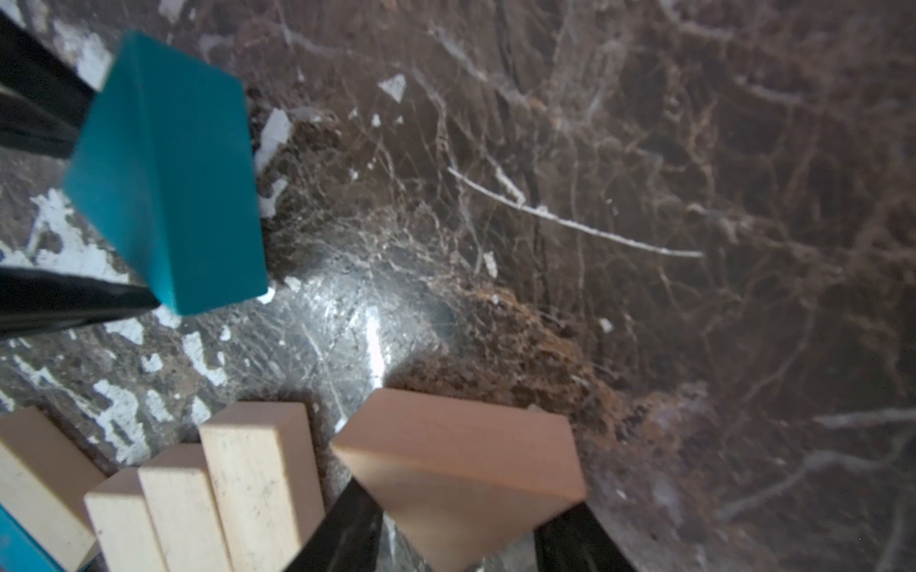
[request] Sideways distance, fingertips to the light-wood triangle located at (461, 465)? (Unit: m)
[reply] 0.001 right
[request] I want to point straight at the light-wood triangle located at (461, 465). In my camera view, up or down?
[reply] up
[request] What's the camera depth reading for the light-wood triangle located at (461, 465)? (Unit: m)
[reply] 0.070
